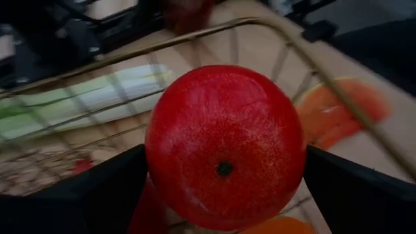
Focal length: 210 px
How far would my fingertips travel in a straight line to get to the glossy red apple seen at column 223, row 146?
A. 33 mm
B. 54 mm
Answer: A.
